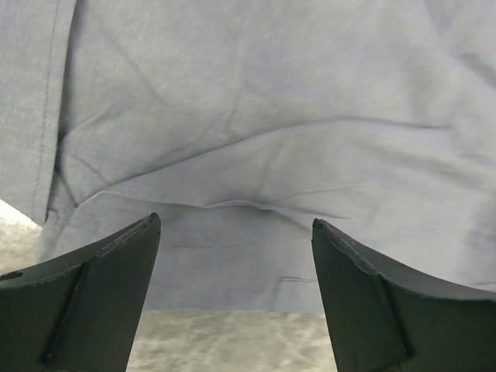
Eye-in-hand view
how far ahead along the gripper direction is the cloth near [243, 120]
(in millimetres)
94

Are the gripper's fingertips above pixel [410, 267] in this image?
yes

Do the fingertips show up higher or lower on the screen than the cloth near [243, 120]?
lower

